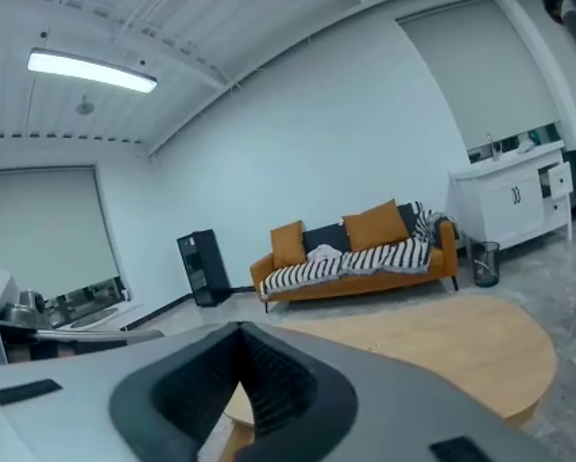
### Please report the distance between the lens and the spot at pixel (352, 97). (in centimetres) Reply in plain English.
From the lens, the spot at pixel (352, 97) is about 185.8 cm away.

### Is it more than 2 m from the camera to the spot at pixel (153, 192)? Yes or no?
yes

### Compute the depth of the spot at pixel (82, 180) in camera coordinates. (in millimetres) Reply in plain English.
In this image, the depth of the spot at pixel (82, 180) is roughly 1977 mm.

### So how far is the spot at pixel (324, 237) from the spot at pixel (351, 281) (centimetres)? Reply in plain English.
A straight line from the spot at pixel (324, 237) to the spot at pixel (351, 281) would be 70.5 cm long.

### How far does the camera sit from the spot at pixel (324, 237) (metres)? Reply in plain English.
The distance between the lens and the spot at pixel (324, 237) is 2.164 m.

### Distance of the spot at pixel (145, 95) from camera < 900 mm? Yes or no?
no

